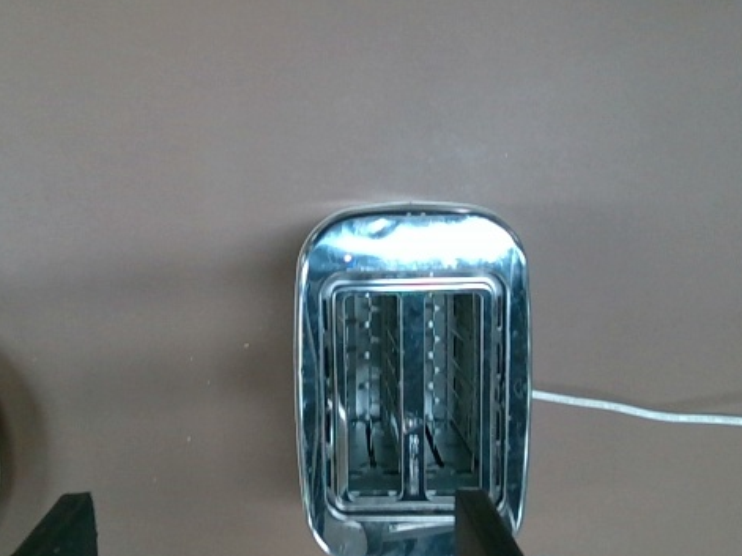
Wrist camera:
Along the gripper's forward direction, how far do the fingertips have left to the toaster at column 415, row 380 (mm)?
230 mm

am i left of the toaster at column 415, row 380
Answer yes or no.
yes

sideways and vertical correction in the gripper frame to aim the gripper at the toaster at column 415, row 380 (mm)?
right: 78 mm, down: 33 mm

